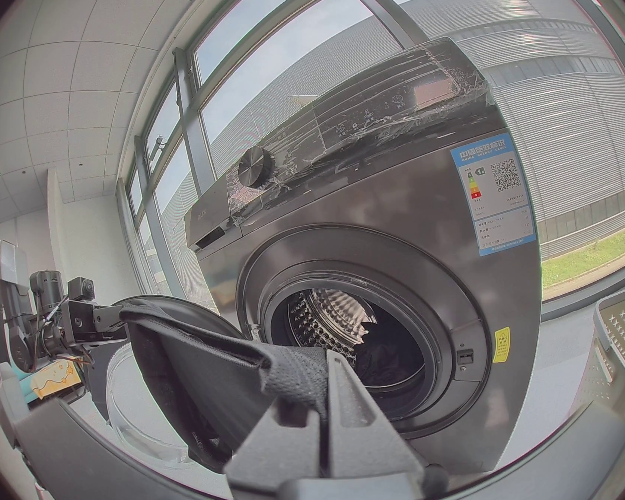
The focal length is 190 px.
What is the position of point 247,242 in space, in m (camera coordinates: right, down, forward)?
(-0.107, -0.012, 0.313)

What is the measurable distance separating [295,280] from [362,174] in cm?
17.7

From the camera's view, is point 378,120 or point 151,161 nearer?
point 378,120

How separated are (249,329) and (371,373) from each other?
0.29 m

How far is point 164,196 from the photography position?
76.74 inches

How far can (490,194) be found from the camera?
0.14 m

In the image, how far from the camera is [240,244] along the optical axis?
32.4 centimetres

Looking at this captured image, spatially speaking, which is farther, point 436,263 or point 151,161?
point 151,161

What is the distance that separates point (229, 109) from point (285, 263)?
1.47 metres

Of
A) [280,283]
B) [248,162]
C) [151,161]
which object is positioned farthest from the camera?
[151,161]

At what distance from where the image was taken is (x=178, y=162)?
5.402ft

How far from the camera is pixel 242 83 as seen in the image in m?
1.06

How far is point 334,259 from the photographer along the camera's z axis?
0.25 meters

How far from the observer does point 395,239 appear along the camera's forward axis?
198 mm

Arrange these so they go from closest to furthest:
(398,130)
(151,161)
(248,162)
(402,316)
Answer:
(398,130) → (402,316) → (248,162) → (151,161)

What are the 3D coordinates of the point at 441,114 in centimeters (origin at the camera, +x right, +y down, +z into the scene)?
(11.9, -12.7, 13.5)

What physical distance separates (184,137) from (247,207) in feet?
5.08

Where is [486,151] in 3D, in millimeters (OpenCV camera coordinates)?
(162, -93, 128)

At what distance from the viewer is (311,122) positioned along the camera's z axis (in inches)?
8.19

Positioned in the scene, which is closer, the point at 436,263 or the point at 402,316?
the point at 436,263

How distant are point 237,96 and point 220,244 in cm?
134.8

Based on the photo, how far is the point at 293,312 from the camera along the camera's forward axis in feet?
1.40

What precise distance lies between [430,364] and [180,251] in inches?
95.14
